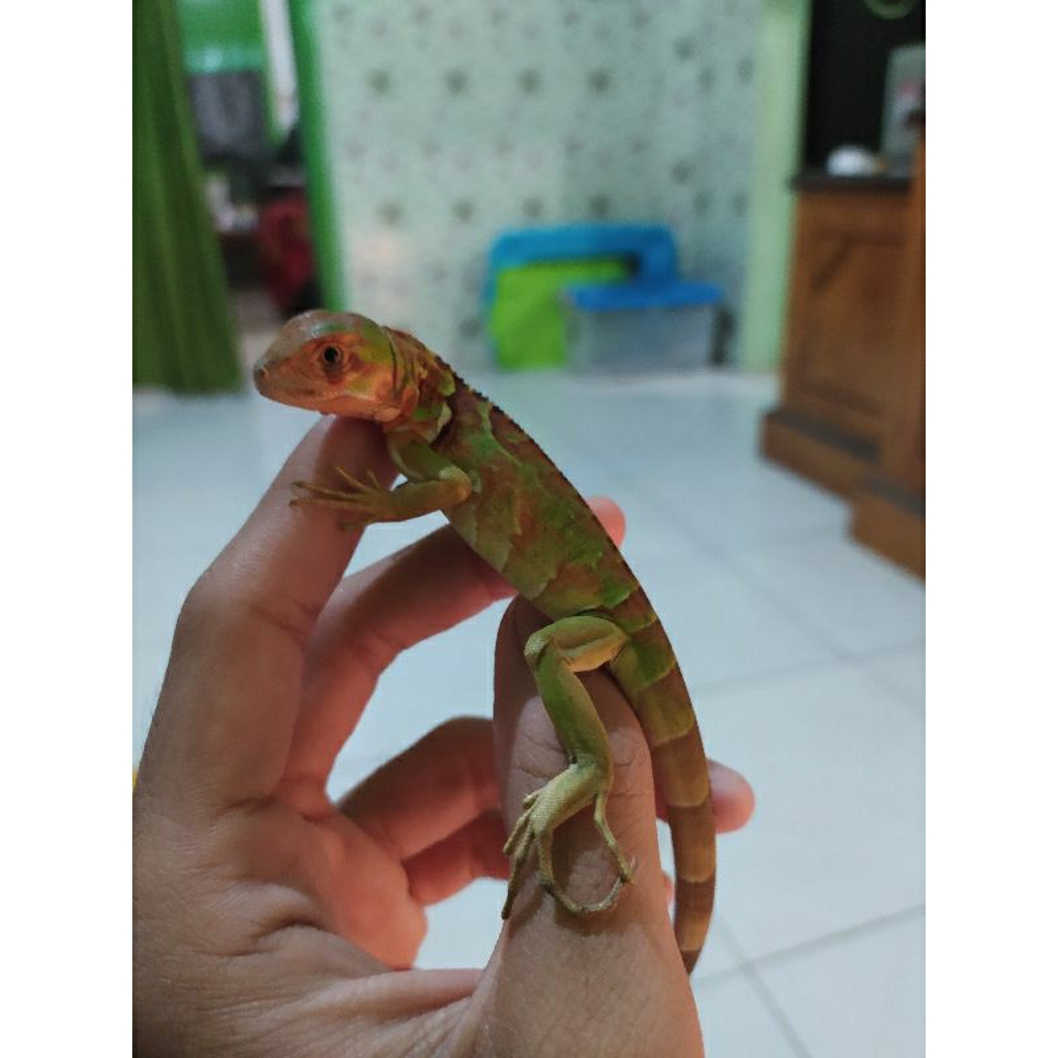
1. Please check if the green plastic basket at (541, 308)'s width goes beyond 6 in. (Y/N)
Y
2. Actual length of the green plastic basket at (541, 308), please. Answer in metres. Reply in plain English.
End to end, the green plastic basket at (541, 308) spans about 0.481 m.
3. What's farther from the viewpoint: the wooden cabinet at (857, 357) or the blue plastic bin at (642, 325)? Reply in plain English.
In this photo, of the wooden cabinet at (857, 357) and the blue plastic bin at (642, 325), the more distant one is the blue plastic bin.
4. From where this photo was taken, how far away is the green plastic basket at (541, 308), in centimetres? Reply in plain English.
From the viewpoint of this photo, the green plastic basket at (541, 308) is 418.1 cm away.
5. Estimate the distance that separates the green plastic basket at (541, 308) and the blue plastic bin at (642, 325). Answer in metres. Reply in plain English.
Between the green plastic basket at (541, 308) and the blue plastic bin at (642, 325), the distance is 0.330 m.
